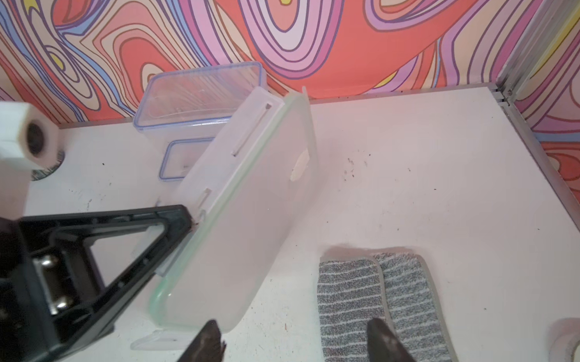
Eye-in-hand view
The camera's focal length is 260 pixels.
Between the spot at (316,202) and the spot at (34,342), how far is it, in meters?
approximately 0.365m
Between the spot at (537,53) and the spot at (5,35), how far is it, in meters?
approximately 1.007m
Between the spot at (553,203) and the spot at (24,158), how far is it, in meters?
approximately 0.615m
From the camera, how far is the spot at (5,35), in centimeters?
approximately 50.7cm
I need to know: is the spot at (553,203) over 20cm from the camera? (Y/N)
Y
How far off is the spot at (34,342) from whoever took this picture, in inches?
approximately 4.8in
